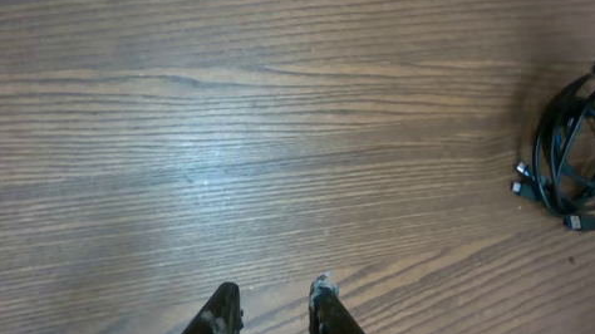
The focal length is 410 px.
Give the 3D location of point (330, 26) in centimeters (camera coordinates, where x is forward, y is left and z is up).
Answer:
(34.0, -2.7, 11.7)

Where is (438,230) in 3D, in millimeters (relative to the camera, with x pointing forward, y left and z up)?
(348, -118, -53)

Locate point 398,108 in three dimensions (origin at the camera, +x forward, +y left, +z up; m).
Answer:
(0.352, -0.086, 0.050)

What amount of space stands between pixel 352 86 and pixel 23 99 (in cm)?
23.9

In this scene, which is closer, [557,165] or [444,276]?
[444,276]

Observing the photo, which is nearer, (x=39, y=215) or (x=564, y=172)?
(x=39, y=215)

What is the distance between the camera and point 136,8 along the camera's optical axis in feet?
0.94

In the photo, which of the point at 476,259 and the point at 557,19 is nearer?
the point at 476,259

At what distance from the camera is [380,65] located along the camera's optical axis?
0.35 m

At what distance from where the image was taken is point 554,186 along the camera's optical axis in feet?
1.26

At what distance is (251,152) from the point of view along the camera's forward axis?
301mm

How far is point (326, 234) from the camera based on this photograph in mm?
312

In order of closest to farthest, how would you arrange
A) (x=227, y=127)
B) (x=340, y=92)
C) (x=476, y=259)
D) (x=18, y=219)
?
(x=18, y=219)
(x=227, y=127)
(x=340, y=92)
(x=476, y=259)

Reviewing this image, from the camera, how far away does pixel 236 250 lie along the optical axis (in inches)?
11.29

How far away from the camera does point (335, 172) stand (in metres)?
0.32

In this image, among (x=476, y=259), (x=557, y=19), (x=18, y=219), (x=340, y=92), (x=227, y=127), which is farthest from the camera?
(x=557, y=19)

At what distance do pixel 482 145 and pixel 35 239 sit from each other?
1.188 feet

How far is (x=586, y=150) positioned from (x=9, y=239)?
0.51m

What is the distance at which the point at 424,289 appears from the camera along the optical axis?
335 millimetres

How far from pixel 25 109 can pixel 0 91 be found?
19mm

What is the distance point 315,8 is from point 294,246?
0.20m

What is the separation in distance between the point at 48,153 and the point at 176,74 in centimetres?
9.9

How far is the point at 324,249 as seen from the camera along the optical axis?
310 millimetres
